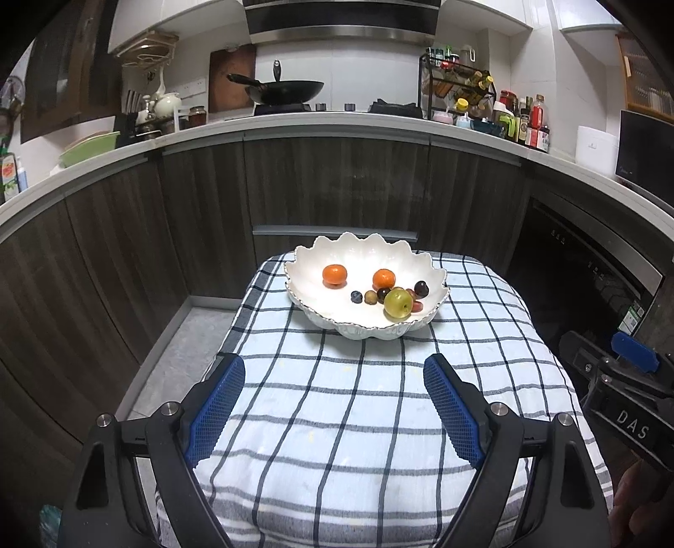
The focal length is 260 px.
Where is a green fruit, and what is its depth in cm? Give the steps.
Pixel: (399, 301)
Opposite edges: (383, 303), (413, 303)
Apparent span = 413 - 383 = 30 px
Physical span ≈ 4.9 cm
Depth = focal length × physical span / apparent span = 260 × 4.9 / 30 = 42.5 cm
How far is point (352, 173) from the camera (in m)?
0.749
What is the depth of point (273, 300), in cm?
45.9
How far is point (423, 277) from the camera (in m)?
0.477
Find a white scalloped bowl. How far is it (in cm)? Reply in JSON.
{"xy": [328, 307], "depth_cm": 44.2}
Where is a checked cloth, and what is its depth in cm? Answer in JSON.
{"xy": [333, 449], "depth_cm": 24.6}
